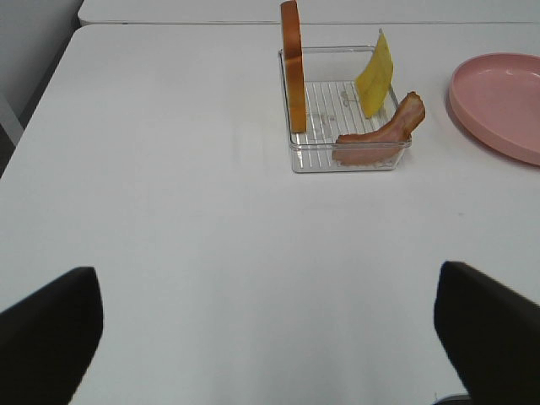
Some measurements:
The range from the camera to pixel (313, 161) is 47.9cm.
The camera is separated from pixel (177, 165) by 48.7cm.
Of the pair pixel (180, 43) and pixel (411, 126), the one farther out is pixel (180, 43).
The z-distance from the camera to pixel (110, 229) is 42.9cm.
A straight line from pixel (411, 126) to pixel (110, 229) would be 33.4cm long.
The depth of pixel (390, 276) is 39.9cm.
